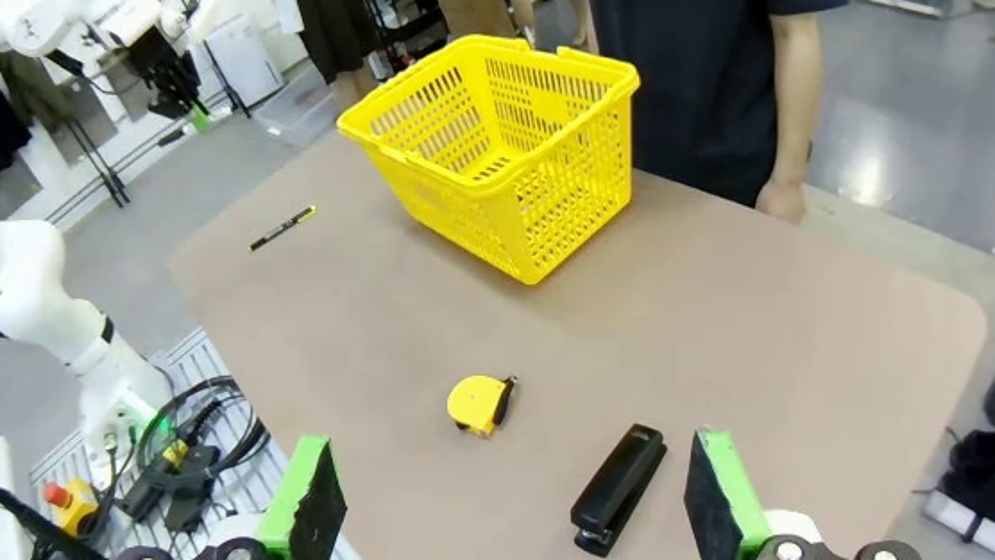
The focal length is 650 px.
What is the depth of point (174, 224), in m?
3.306
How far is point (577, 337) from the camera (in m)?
0.704
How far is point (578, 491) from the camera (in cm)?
56.6
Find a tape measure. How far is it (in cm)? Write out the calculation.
Position in the image: (478, 405)
Edge pixels: (447, 402), (508, 408)
Size in pixels = √((508 - 447)² + (408 - 402)²) = 61 px
Real size ≈ 6.4 cm
Depth = focal length · real size / size in pixels = 650 · 6.4 / 61 = 68.2 cm
